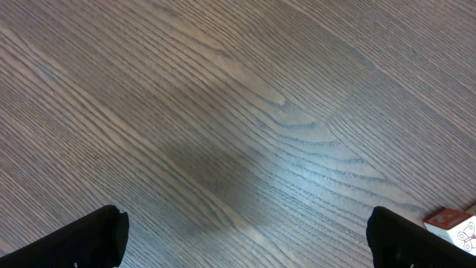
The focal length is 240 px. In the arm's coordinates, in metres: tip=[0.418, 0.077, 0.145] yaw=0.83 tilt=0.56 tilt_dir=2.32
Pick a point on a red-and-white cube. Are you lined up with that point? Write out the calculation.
Red-and-white cube: at (451, 222)
Spot straight below the gripper: (230, 182)
Gap right in the picture ≈ 0.207 m
Gap up in the picture ≈ -0.035 m
Picture right, in the arm's axes = (cos(yaw), sin(yaw)) = (cos(0.83), sin(0.83)) = (0.675, 0.738)
Picture up, in the arm's axes = (-sin(yaw), cos(yaw)) = (-0.738, 0.675)
Move = gap right × picture right + gap up × picture up = 0.207 × (0.675, 0.738) + (-0.035) × (-0.738, 0.675) = (0.166, 0.129) m
Goal = tip + move = (0.418, 0.077) + (0.166, 0.129) = (0.584, 0.206) m
Distance to move = √(0.166² + 0.129²) = 0.210 m
Lined up (within 0.02 m)? 0.210 ≥ 0.02, so no
